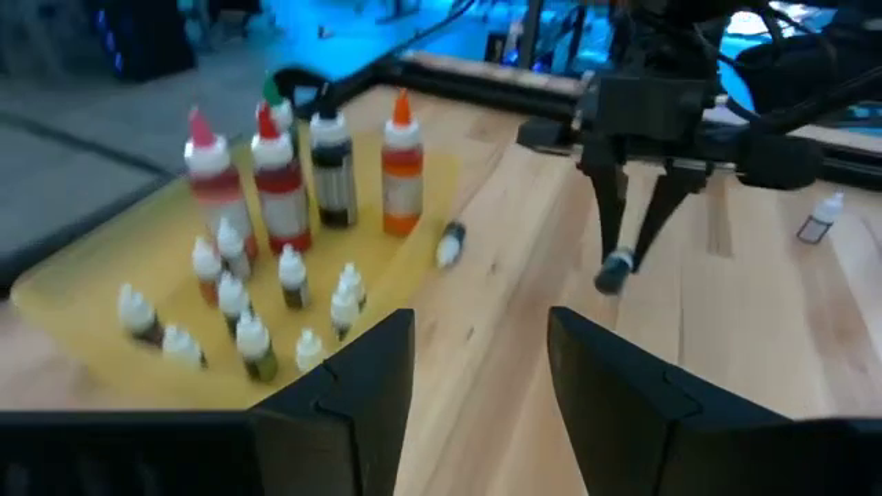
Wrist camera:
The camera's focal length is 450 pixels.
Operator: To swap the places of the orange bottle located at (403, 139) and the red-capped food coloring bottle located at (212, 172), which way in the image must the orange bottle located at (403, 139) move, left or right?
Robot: left
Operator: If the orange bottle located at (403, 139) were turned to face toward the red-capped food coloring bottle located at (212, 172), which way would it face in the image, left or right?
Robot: left
